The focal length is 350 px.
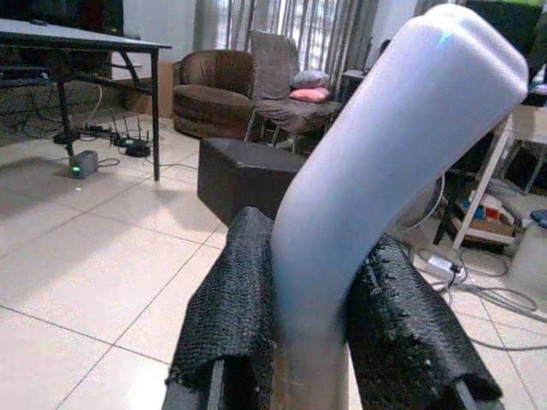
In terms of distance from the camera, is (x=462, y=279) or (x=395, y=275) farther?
(x=462, y=279)

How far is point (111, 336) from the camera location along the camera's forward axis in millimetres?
839

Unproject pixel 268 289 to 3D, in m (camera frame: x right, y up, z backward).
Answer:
(-0.001, -0.016, -0.065)

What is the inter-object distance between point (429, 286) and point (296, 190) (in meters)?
0.032

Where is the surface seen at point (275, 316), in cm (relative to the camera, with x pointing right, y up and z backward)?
(0.0, -2.5, -7.5)

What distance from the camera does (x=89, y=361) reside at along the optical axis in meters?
0.771

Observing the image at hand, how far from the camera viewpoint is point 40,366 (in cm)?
74.6

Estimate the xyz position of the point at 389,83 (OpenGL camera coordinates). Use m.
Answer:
(0.021, 0.022, -0.062)

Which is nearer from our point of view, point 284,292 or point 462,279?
point 284,292

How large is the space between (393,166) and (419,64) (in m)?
0.018

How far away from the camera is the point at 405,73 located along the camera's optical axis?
2.41 inches

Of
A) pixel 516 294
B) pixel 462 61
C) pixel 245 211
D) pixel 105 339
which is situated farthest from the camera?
pixel 516 294

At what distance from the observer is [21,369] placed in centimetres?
73.4

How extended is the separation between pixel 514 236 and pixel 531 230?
0.678ft

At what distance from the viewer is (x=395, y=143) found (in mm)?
63

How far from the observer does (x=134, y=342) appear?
32.86 inches

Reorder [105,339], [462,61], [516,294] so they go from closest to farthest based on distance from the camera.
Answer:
[462,61]
[105,339]
[516,294]

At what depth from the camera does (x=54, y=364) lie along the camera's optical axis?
2.475 ft

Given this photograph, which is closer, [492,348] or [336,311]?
[336,311]

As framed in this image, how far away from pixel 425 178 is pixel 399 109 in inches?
0.56

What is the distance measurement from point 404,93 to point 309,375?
0.211ft

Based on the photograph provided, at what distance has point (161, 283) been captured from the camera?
1024mm
